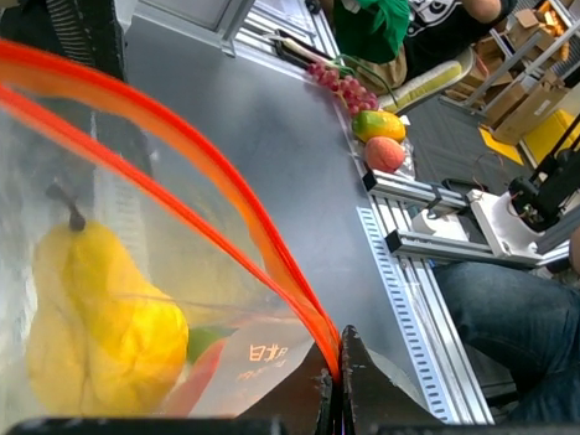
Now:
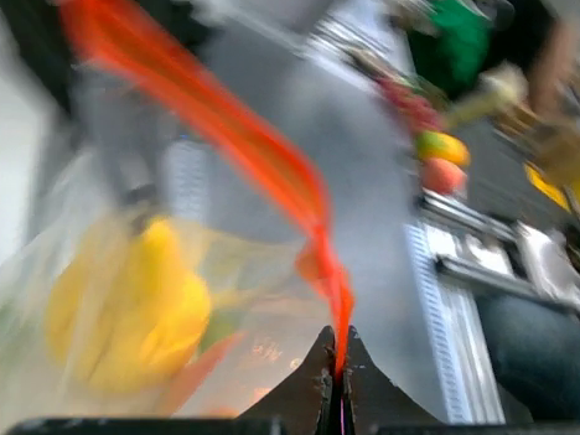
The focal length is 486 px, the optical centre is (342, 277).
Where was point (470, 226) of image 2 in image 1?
[419, 198]
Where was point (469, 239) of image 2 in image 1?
[421, 212]
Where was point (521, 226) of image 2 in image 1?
[470, 190]
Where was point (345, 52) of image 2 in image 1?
[271, 43]
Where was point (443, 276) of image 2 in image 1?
[398, 253]
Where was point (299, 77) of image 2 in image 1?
[231, 75]
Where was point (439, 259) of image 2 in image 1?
[393, 236]
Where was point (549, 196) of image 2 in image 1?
[503, 154]
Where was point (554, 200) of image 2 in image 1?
[509, 157]
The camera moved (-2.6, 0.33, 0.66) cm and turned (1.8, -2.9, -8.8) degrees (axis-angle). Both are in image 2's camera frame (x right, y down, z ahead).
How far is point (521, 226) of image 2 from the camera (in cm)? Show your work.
In image 1: (470, 190)
Lens distortion: small
Without the rotation = (470, 190) rotated by (-1.8, 2.9, 8.8) degrees = (507, 227)
Parallax in x = 507 − 521 = -14 px
Pixels from centre = 507 − 342 = 165 px
Depth = (focal length × move right − pixels from centre × move ahead) / parallax = (486 × (-2.6) − 165 × 0.66) / (-14) = (-1263.6 − 108.9) / (-14) = -1372.5 / (-14) = 98.0 cm
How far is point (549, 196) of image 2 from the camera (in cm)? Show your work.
In image 1: (503, 154)
Lens distortion: small
Without the rotation = (503, 154) rotated by (-1.8, 2.9, 8.8) degrees = (546, 196)
Parallax in x = 546 − 549 = -3 px, too small to triangulate
Depth by eye ≈ 402.5 cm
